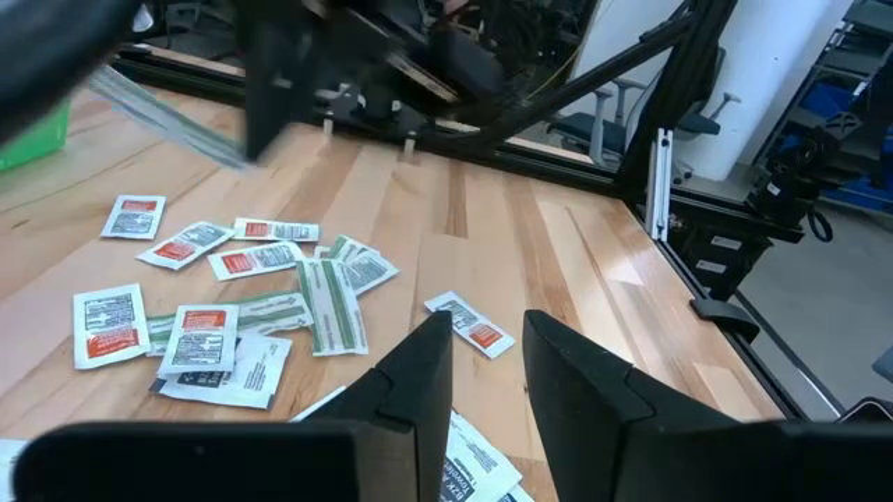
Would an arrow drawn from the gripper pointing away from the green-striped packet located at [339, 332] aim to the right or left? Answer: Right.
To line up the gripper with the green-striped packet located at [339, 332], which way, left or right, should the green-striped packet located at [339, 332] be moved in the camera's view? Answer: Right.
